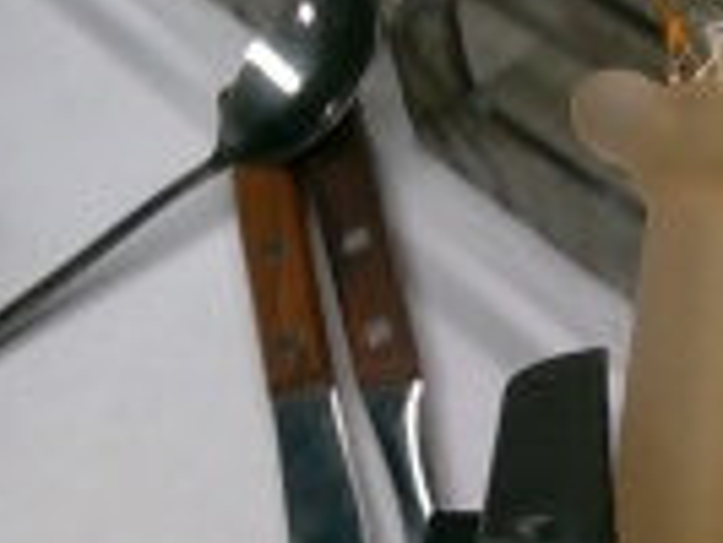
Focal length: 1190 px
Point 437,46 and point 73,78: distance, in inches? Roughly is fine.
5 inches
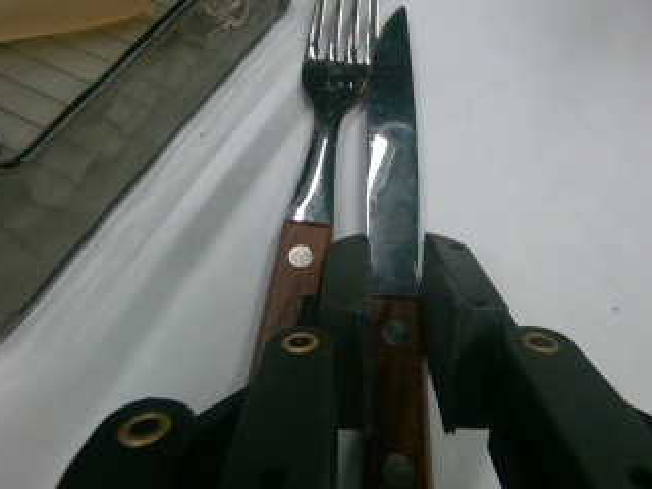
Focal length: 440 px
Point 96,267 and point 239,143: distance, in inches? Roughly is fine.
2 inches
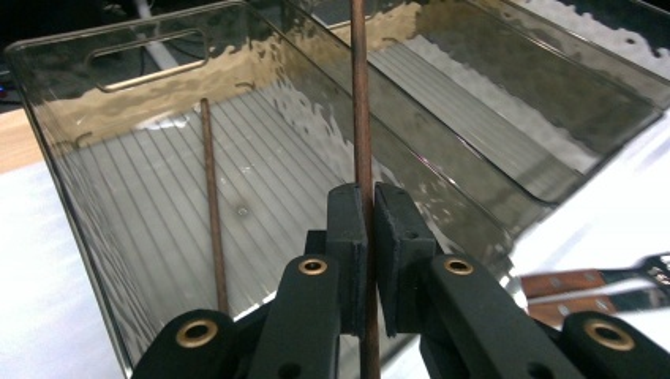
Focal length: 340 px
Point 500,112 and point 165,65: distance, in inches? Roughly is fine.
12 inches
